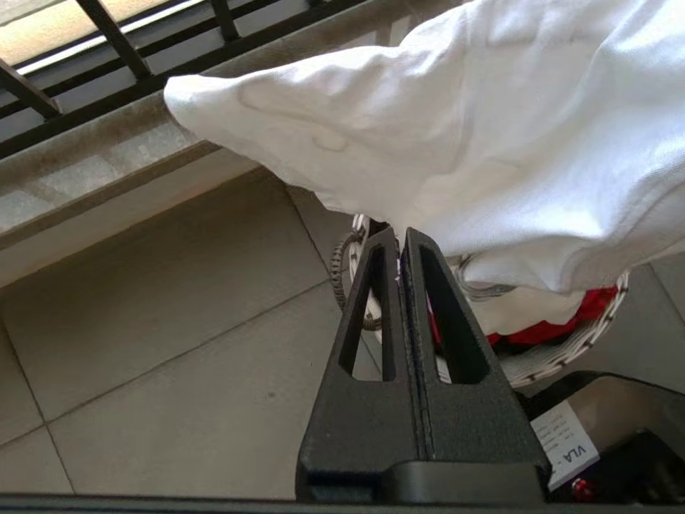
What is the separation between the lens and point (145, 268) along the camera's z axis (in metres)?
0.95

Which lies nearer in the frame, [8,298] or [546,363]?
[546,363]

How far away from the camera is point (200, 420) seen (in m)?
0.89

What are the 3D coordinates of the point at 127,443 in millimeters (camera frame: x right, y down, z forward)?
(-408, 354, 881)

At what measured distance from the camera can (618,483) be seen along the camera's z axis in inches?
25.28

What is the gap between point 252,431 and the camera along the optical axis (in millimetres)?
891

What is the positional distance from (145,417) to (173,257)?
315mm

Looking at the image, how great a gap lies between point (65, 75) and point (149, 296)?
44.7 centimetres

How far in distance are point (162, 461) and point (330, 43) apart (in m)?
0.80

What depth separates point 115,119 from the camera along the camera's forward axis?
687 mm

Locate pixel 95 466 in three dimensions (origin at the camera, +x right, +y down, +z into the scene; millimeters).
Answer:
(-463, 394, 872)

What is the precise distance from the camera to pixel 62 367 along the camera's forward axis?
905 mm

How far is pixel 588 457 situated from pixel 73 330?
93.6cm

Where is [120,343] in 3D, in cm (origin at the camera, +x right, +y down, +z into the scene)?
(-43.5, 16.9, 91.7)

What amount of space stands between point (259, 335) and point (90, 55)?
1.803ft

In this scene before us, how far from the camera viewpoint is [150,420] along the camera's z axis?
0.89 metres

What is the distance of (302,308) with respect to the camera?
0.94 meters

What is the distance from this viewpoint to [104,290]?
93.6 centimetres

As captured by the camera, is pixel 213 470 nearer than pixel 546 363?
No

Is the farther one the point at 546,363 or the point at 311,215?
the point at 311,215

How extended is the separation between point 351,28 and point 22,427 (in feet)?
3.06
